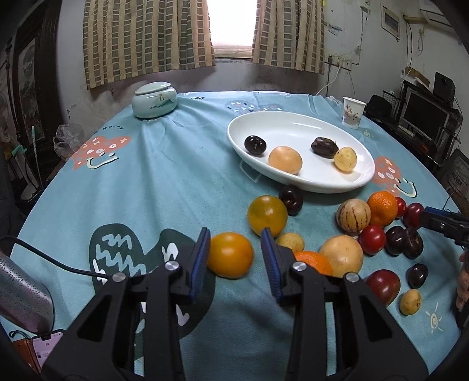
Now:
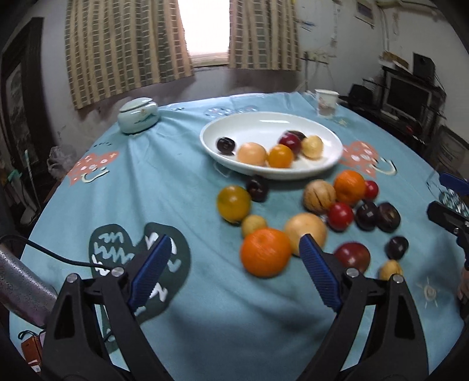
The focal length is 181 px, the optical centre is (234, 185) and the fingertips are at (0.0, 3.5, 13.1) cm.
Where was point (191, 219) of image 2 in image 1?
[214, 228]
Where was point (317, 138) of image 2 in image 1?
[352, 151]
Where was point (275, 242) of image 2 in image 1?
[319, 268]
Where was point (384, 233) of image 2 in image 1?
[408, 259]
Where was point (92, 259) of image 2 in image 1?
[93, 266]
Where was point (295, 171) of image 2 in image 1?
[330, 185]
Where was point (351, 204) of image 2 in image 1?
[383, 227]
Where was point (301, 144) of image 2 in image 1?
[333, 155]
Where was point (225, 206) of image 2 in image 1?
[260, 219]
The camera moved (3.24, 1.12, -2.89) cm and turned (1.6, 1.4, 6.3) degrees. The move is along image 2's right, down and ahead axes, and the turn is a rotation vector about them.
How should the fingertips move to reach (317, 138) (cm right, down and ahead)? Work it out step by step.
Match in image 1: (352, 151)
Lens distortion: too large to triangulate
Depth ≈ 27.0 cm
Right of the camera ≈ 13.9 cm
Down from the camera ≈ -7.8 cm
From the fingertips = (right, down, depth) − fingertips = (13.9, -7.8, 27.0) − (0.0, 3.5, 13.1) = (13.9, -11.3, 13.9) cm
Is that point where the fingertips would close? no
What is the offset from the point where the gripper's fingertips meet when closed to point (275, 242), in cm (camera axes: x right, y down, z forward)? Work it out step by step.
Match in image 1: (319, 268)
Lens distortion: too large to triangulate
Depth ≈ 14.1 cm
Right of the camera ≈ 3.4 cm
Down from the camera ≈ 4.7 cm
From the fingertips = (right, down, depth) − fingertips = (3.4, 4.7, 14.1) − (0.0, 3.5, 13.1) = (3.4, 1.2, 1.0) cm
Is that point where the fingertips would close? maybe
